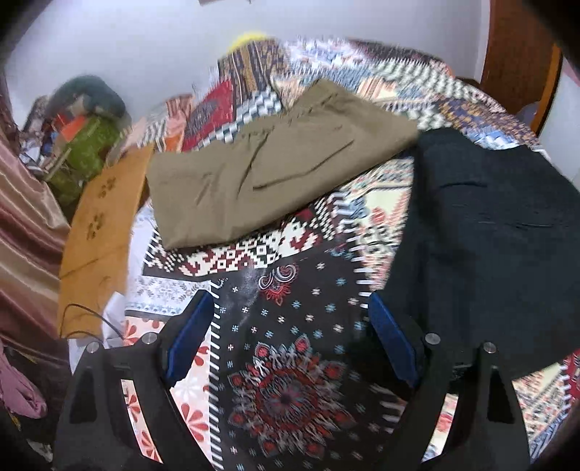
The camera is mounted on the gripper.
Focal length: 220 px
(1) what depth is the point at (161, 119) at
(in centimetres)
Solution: 65.1 centimetres.
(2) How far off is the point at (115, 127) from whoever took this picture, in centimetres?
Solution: Approximately 102.6 centimetres.
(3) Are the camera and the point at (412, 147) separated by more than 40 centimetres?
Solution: no
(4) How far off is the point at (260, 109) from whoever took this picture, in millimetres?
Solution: Close to 340 millimetres.
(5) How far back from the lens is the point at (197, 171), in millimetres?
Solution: The camera is 277 millimetres from the point at (197, 171).
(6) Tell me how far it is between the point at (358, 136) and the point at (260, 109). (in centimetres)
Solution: I get 20.7 centimetres.
